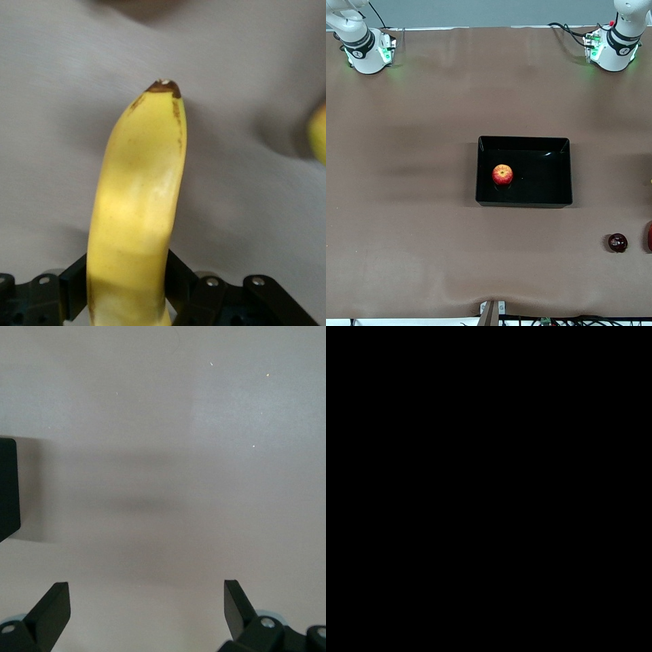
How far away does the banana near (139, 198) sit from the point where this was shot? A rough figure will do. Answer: 102 mm
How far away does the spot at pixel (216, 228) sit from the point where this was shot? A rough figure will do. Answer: 177 mm
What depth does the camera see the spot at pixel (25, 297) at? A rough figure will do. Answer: 99 mm
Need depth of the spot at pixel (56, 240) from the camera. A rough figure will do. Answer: 179 mm
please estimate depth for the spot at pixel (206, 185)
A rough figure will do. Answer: 171 mm
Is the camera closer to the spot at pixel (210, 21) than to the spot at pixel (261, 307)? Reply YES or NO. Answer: NO
